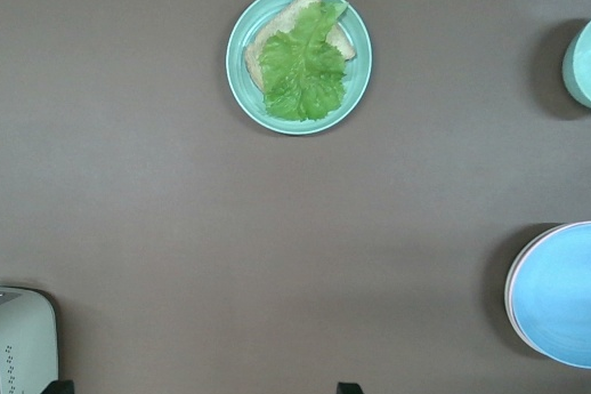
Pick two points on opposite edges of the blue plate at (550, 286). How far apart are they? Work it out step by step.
Physical size ≈ 17.5 cm
Edges: (549, 231), (549, 355)
Apparent size = 355 − 231 = 124 px
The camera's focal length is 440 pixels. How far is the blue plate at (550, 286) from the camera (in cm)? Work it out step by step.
Depth = focal length × physical size ÷ apparent size = 440 × 17.5 ÷ 124 = 62.1 cm
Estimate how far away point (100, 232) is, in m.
0.662
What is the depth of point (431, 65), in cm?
61.6
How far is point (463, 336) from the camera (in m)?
0.655
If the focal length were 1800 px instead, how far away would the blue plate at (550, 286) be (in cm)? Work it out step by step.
Depth = focal length × physical size ÷ apparent size = 1800 × 17.5 ÷ 124 = 254.0 cm
